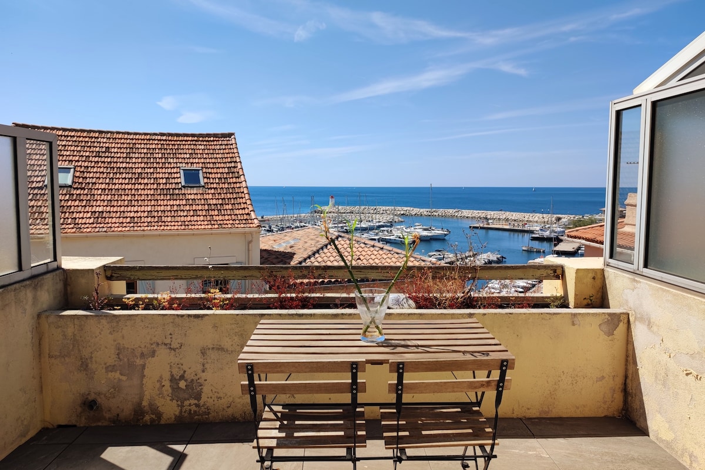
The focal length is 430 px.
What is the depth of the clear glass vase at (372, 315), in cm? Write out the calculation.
Endpoints: (372, 288), (367, 342)
Physical span ≈ 32.8 cm
Span in the image = sqrt((372 - 367)^2 + (342 - 288)^2) = 54 px
Depth = focal length * physical span / span in the image = 430 * 32.8 / 54 = 261.2 cm
